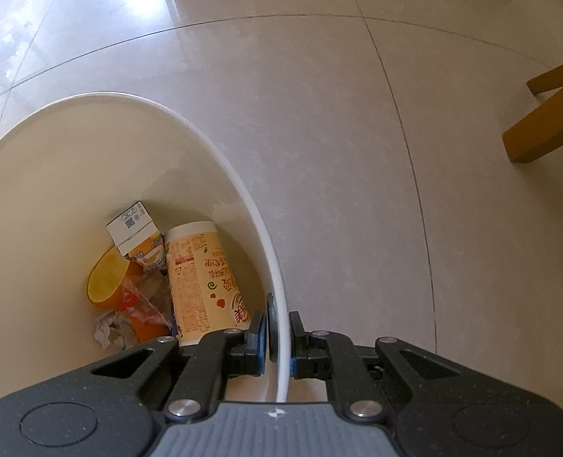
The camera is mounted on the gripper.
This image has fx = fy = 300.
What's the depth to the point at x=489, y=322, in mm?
367 millimetres

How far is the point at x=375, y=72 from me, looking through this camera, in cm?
44.0 centimetres

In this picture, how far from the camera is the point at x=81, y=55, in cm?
43.1 centimetres

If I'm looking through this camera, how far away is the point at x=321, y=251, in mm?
378 millimetres

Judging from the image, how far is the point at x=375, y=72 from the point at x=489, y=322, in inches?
17.3 inches

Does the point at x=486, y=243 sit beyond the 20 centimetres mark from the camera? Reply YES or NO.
YES

